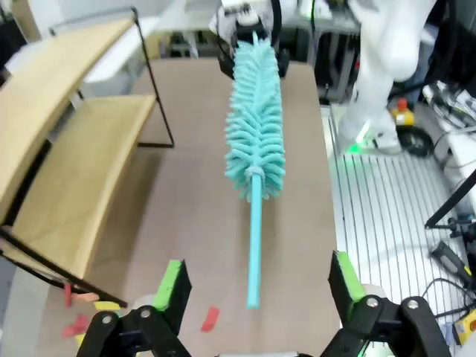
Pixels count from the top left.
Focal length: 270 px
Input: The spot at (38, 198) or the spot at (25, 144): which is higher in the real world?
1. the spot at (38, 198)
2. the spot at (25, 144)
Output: 2. the spot at (25, 144)
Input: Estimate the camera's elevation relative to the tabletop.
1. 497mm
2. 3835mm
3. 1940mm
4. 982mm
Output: 1. 497mm
